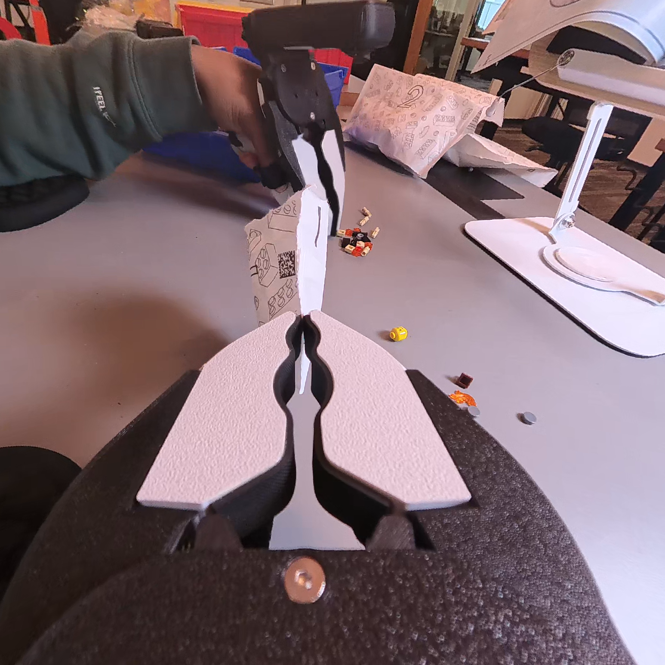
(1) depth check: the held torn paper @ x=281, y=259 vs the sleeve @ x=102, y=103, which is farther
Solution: sleeve
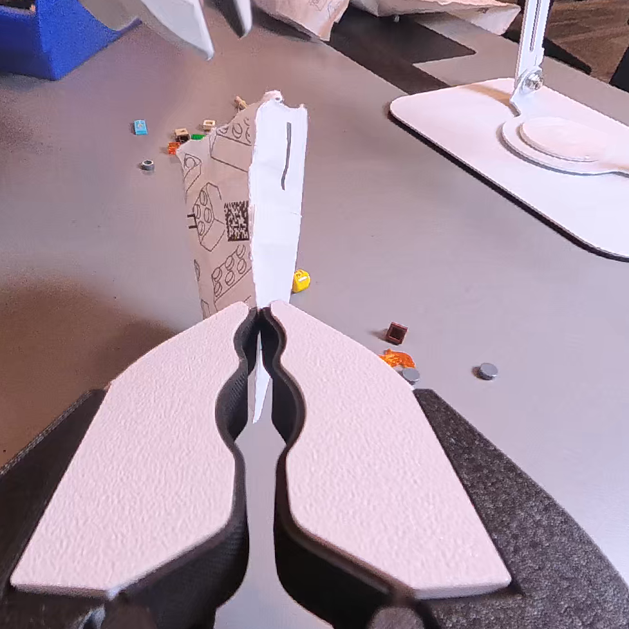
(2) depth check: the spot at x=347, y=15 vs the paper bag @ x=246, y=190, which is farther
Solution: spot at x=347, y=15
